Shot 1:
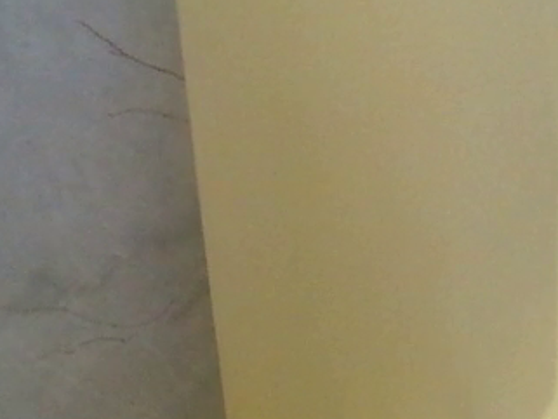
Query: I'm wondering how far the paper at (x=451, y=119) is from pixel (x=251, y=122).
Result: 0.03 metres
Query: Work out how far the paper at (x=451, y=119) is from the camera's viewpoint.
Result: 0.09 metres
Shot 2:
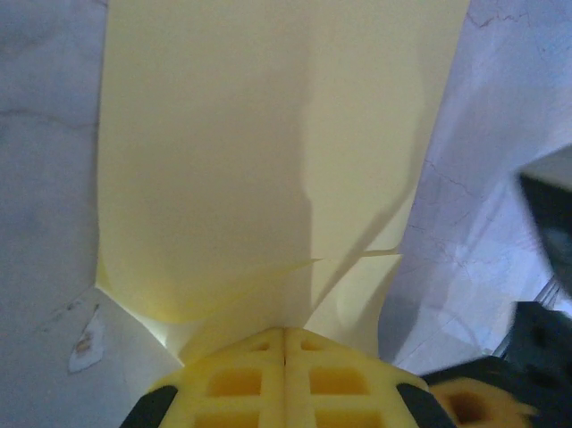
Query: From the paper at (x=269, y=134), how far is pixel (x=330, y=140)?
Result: 0.02 metres
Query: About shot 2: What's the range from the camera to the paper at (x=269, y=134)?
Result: 0.07 metres
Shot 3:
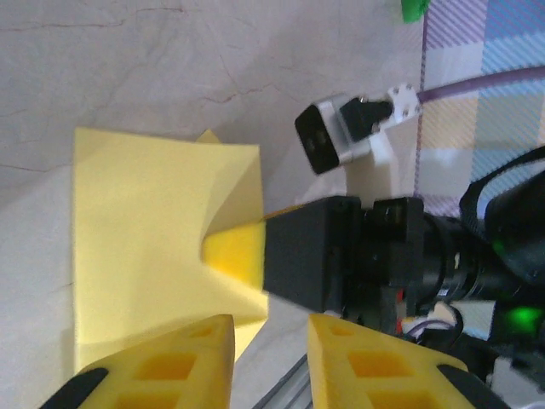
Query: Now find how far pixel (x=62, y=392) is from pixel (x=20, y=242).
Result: 0.09 metres
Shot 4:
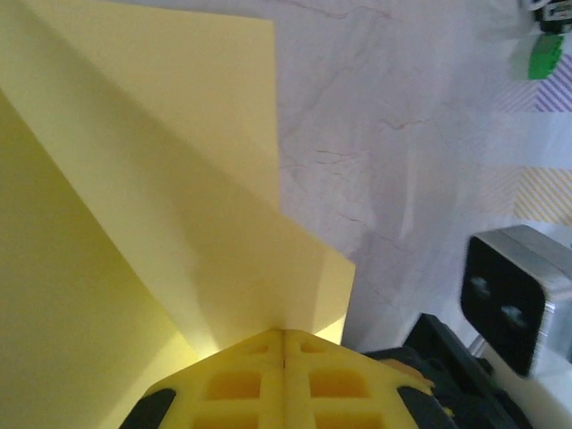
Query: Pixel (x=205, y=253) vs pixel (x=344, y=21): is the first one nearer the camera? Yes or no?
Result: yes
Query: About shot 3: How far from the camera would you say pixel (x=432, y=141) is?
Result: 0.62 metres
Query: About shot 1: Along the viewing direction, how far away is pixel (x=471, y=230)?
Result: 0.10 metres
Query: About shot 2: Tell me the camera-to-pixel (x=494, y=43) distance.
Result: 0.14 metres
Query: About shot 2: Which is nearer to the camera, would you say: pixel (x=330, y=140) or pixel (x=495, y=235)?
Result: pixel (x=330, y=140)
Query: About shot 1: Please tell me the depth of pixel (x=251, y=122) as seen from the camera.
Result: 0.08 metres
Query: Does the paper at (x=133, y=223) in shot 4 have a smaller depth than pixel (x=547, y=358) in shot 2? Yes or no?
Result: yes
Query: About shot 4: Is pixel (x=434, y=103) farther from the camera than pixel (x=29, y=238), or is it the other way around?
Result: pixel (x=434, y=103)
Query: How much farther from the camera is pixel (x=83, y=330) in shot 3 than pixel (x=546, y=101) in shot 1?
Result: 0.05 metres
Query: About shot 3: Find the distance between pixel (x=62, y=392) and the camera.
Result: 0.06 metres
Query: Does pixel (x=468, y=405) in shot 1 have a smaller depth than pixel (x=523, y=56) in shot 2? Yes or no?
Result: yes
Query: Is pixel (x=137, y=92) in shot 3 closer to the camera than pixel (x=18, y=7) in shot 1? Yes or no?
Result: no
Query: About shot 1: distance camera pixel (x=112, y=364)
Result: 0.09 metres
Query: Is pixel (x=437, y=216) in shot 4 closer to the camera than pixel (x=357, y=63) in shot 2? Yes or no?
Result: no
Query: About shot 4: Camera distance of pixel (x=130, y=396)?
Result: 0.09 metres
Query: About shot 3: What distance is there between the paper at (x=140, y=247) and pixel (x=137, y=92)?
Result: 0.07 metres
